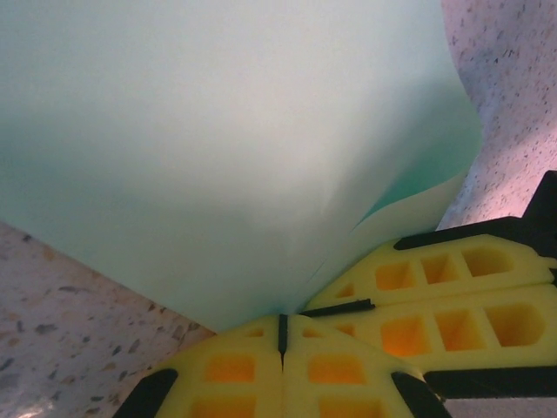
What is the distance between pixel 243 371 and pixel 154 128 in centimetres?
5.1

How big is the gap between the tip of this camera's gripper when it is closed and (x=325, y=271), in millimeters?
21

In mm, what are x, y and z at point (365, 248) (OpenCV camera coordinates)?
(27, 12, 105)

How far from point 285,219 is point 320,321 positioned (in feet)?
0.101

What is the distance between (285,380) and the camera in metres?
0.059

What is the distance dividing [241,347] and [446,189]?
83 mm

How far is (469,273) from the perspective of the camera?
87 mm

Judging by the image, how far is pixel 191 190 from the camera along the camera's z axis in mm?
63

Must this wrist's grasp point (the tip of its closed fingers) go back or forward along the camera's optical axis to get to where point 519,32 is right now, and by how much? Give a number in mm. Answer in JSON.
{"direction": "forward", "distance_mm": 24}

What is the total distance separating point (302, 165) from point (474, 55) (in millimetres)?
73

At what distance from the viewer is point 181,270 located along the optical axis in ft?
0.222

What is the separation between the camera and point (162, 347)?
0.235 ft

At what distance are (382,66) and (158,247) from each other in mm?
65

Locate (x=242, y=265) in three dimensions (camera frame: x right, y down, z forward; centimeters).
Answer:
(-0.8, 1.3, 7.8)

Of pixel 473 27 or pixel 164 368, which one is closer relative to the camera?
pixel 164 368

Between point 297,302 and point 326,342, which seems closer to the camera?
point 326,342

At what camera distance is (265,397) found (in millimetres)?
54

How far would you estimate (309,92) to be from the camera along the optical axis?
7.0 centimetres

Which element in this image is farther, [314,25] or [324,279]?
[324,279]

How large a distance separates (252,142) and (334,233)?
0.039 metres

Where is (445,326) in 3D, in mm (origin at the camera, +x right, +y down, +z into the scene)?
(40, 28, 81)

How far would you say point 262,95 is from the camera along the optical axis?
0.209 feet

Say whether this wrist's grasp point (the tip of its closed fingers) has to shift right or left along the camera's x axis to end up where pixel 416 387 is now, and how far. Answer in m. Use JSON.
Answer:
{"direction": "right", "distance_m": 0.022}

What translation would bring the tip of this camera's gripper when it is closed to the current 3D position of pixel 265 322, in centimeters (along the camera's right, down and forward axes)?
(-0.5, -0.6, -1.1)

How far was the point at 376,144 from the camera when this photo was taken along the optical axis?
90mm
